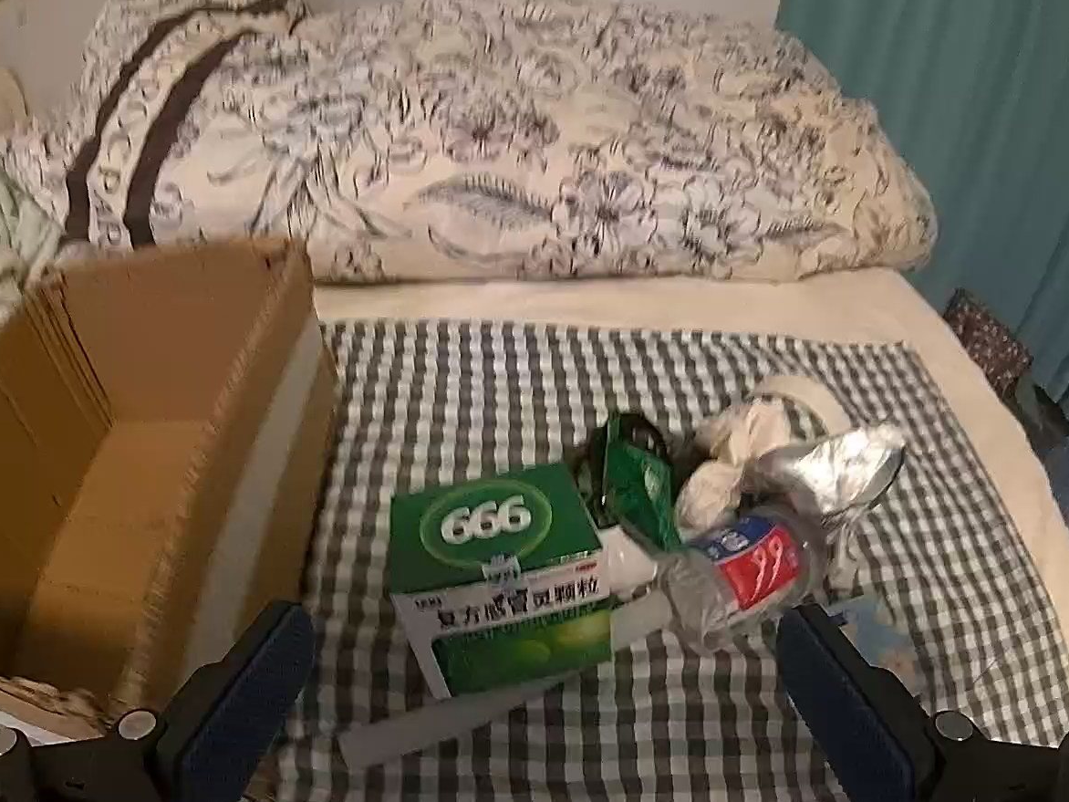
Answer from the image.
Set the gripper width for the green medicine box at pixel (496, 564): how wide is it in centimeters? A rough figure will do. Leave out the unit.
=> 9
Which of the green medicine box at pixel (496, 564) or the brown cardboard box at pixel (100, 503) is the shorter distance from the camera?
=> green medicine box
